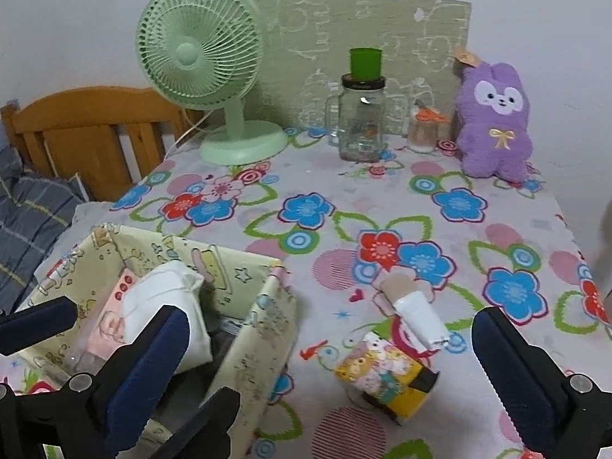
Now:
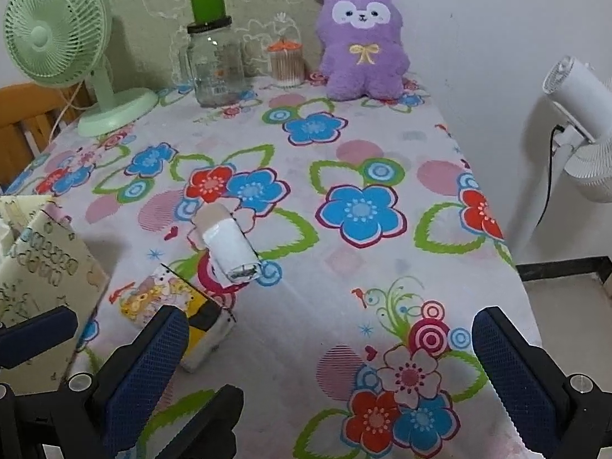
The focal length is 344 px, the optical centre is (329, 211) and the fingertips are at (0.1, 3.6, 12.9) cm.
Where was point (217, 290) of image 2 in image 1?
[413, 355]
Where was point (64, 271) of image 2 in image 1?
[280, 333]
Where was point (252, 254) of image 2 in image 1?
[444, 326]
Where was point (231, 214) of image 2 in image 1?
[415, 286]
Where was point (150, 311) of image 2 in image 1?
[373, 375]
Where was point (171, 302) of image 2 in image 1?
[389, 366]
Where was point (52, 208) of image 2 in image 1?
[281, 274]
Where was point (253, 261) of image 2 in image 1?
[447, 332]
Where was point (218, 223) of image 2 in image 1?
[410, 294]
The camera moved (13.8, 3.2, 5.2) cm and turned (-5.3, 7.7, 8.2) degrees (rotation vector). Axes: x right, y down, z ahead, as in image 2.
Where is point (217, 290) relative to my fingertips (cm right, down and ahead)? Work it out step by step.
Same point in image 1: (413, 355)
Lens distortion: too large to triangulate
Estimated depth ≈ 24.9 cm
Right of the camera ≈ -8.6 cm
Down from the camera ≈ 6.1 cm
Offset = (right, down, depth) − fingertips = (-8.6, 6.1, 24.9) − (0.1, 3.6, 12.9) = (-8.7, 2.5, 12.0) cm
Between the fingers? no
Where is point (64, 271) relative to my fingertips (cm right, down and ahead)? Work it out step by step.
Same point in image 1: (280, 333)
Lens distortion: too large to triangulate
Estimated depth ≈ 19.6 cm
Right of the camera ≈ -19.7 cm
Down from the camera ≈ 4.4 cm
Offset = (right, down, depth) − fingertips = (-19.7, 4.4, 19.6) − (0.1, 3.6, 12.9) = (-19.8, 0.8, 6.7) cm
Between the fingers? no
